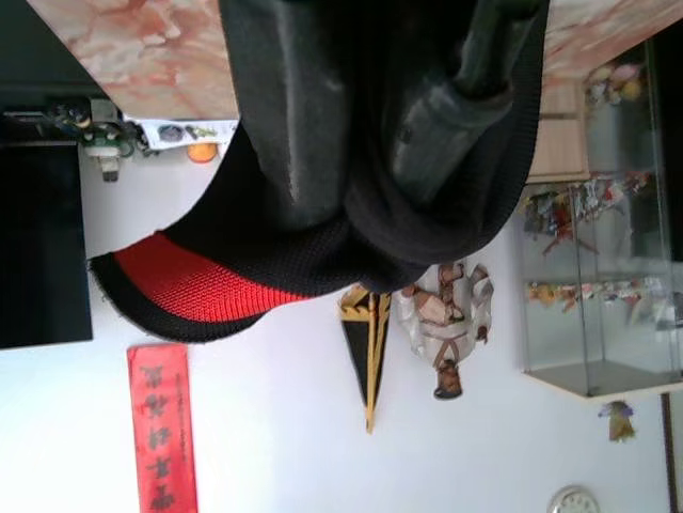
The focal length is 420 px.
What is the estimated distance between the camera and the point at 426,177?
0.237 feet

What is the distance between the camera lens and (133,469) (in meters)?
1.388

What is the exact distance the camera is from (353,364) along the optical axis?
1512mm

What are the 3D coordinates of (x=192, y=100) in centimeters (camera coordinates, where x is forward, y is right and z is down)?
(71.7, -25.4, -27.6)

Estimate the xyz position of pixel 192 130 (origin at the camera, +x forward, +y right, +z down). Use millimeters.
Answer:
(1298, -459, -407)

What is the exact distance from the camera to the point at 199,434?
142.3 centimetres

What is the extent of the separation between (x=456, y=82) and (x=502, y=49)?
0.48 inches

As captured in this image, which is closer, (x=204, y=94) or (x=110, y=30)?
(x=110, y=30)

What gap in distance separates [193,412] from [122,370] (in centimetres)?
27.2

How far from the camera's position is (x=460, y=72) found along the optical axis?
9.3 cm

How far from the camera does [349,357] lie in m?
1.523

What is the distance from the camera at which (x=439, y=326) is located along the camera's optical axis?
1369mm

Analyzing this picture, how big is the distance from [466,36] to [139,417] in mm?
1578

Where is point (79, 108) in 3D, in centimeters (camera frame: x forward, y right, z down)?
(110.2, -68.8, -40.6)

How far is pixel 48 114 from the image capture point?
115.4 centimetres

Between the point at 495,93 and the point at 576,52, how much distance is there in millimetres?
695

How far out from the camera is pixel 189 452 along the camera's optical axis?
1.417 meters

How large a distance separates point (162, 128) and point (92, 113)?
0.677 ft

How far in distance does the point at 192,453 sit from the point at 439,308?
952 millimetres
